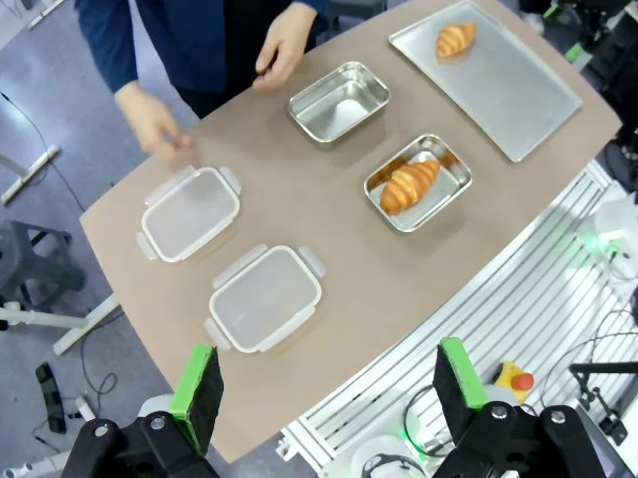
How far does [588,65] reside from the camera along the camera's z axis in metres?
1.837

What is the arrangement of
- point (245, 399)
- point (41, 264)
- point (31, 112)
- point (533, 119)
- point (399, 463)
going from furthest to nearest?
point (31, 112)
point (41, 264)
point (533, 119)
point (399, 463)
point (245, 399)

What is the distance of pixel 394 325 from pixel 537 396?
0.426 meters

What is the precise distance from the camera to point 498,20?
82.8cm

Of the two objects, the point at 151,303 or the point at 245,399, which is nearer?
the point at 245,399

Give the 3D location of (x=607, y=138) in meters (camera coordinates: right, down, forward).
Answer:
(0.706, -0.251, 0.744)

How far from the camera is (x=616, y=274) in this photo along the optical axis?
77.5 centimetres

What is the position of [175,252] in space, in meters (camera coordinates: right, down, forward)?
(-0.275, 0.026, 0.708)

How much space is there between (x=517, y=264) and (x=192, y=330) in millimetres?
717

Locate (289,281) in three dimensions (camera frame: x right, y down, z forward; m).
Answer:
(-0.053, 0.077, 0.693)

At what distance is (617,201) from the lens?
2.450 ft

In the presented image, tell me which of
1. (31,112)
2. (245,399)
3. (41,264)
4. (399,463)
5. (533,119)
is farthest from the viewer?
(31,112)

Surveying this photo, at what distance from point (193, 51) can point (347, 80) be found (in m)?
0.339

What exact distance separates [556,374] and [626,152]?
68.22 inches

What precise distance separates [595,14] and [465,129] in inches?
15.08

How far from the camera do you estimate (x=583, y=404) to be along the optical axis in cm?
69.7

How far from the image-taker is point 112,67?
1.907 feet

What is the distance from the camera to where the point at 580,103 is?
755 millimetres

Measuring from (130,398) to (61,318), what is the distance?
466mm

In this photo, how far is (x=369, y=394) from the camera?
30.24 inches

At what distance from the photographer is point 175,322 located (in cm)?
68.3

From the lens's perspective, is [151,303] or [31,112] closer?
[151,303]
